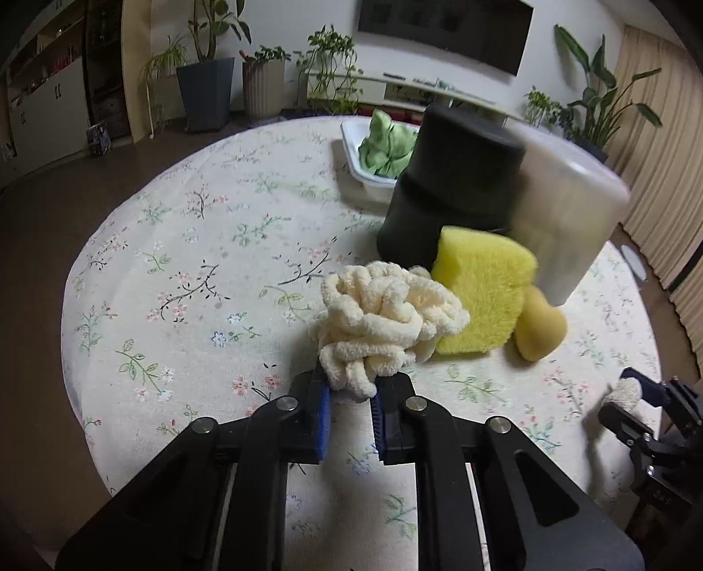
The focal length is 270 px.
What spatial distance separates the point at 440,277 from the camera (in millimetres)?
133

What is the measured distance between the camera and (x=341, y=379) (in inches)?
3.52

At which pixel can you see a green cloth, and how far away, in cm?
(387,146), 24.4 cm

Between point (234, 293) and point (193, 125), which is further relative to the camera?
point (193, 125)

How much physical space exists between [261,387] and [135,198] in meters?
0.260

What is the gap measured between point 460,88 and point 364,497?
242.9 cm

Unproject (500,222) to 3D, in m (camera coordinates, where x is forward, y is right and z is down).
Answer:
(0.154, 0.095, -0.040)

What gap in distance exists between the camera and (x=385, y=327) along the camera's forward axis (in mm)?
84

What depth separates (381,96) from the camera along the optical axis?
1.486 meters

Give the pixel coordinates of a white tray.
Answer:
(354, 146)

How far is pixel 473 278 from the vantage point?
123mm

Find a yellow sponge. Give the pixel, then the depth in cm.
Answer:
[483, 292], 12.3 cm

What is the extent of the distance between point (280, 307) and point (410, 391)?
0.337ft

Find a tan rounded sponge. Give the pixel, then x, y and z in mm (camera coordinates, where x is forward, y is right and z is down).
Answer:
(540, 328), at (141, 119, 27)

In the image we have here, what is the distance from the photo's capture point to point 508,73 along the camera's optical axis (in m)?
1.450

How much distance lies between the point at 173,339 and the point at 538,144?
0.843 feet

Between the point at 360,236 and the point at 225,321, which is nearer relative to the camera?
the point at 225,321

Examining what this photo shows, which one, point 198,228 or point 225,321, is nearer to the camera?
point 225,321

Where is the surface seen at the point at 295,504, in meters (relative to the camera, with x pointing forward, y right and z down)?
(0.094, -0.025, 0.100)

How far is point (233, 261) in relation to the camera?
18.2 cm

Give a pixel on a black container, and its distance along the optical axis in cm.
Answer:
(445,188), 14.3 cm

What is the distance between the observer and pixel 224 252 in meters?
0.186
